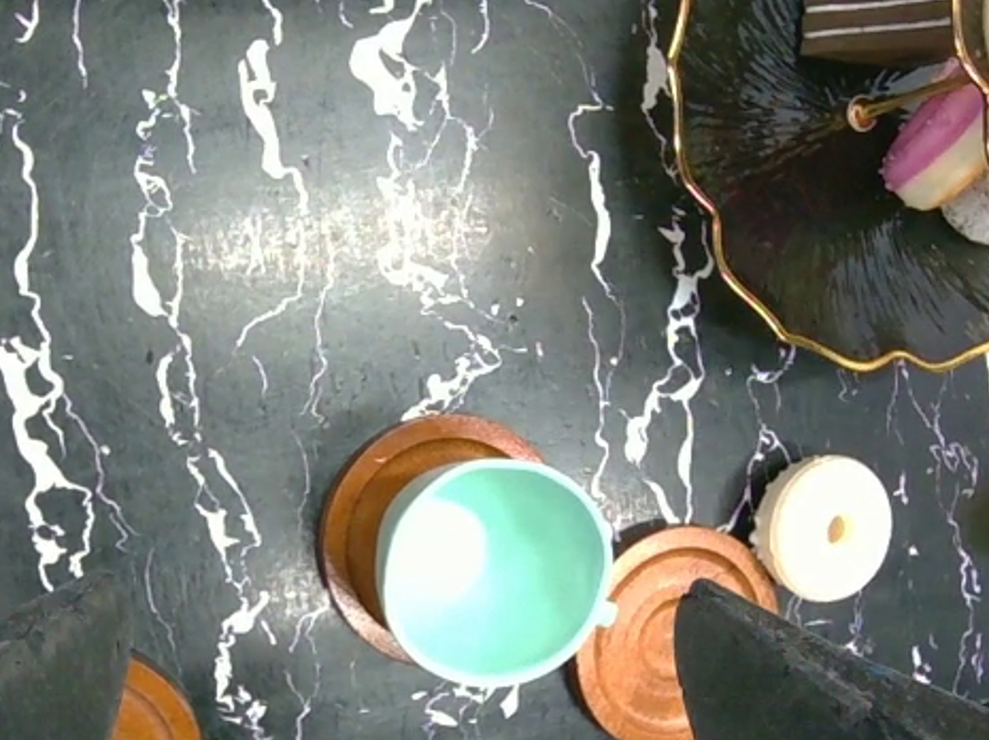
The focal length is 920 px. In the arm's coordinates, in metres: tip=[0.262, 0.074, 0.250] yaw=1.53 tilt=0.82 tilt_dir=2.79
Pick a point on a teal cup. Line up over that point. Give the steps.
Teal cup: at (494, 534)
Where the gripper would land: (224, 466)
Offset right in the image ≈ 0.110 m
Offset up in the image ≈ -0.031 m
Image right, in the arm's axes = (cos(yaw), sin(yaw)) = (cos(1.53), sin(1.53)) = (0.041, 0.999)
Image up, in the arm's axes = (-sin(yaw), cos(yaw)) = (-0.999, 0.041)
Move = offset right * image right + offset up * image up = 0.110 * (0.041, 0.999) + (-0.031) * (-0.999, 0.041) = (0.035, 0.109) m
Target = tip + move = (0.262, 0.074) + (0.035, 0.109) = (0.297, 0.183) m
Length of the move = sqrt(0.035^2 + 0.109^2) = 0.114 m
Lined up before moving (within 0.02 m)? 0.114 >= 0.02, so no
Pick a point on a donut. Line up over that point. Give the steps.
Donut: at (822, 536)
Where the gripper would land: (224, 466)
Offset right in the image ≈ 0.270 m
Offset up in the image ≈ -0.038 m
Image right, in the arm's axes = (cos(yaw), sin(yaw)) = (cos(1.53), sin(1.53)) = (0.041, 0.999)
Image up, in the arm's axes = (-sin(yaw), cos(yaw)) = (-0.999, 0.041)
Move = offset right * image right + offset up * image up = 0.270 * (0.041, 0.999) + (-0.038) * (-0.999, 0.041) = (0.049, 0.268) m
Target = tip + move = (0.262, 0.074) + (0.049, 0.268) = (0.311, 0.342) m
Length of the move = sqrt(0.049^2 + 0.268^2) = 0.272 m
Lined up before moving (within 0.02 m)? 0.272 >= 0.02, so no
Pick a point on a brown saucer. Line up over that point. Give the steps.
Brown saucer: at (683, 556)
Where the gripper would land: (224, 466)
Offset right in the image ≈ 0.209 m
Offset up in the image ≈ -0.048 m
Image right, in the arm's axes = (cos(yaw), sin(yaw)) = (cos(1.53), sin(1.53)) = (0.041, 0.999)
Image up, in the arm's axes = (-sin(yaw), cos(yaw)) = (-0.999, 0.041)
Move = offset right * image right + offset up * image up = 0.209 * (0.041, 0.999) + (-0.048) * (-0.999, 0.041) = (0.057, 0.207) m
Target = tip + move = (0.262, 0.074) + (0.057, 0.207) = (0.319, 0.281) m
Length of the move = sqrt(0.057^2 + 0.207^2) = 0.215 m
Lined up before moving (within 0.02 m)? 0.215 >= 0.02, so no
